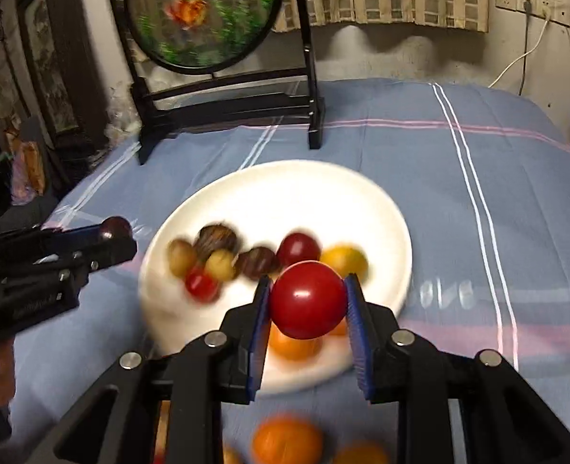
If I'm looking through this camera, how far away is the glossy red tomato near 309,298? No need to be exact. 0.10m
Which one is more distant from the lens: the blue striped cloth near 529,208 or point 131,370? the blue striped cloth near 529,208
Taking depth into account, what's the distance between the blue striped cloth near 529,208 and the glossy red tomato near 309,298? No need to be exact. 0.30m
What's the camera depth reading for point 474,142? No need to be exact. 0.33m
Estimate the distance from the camera to point 525,66. No need to be exact. 0.65m
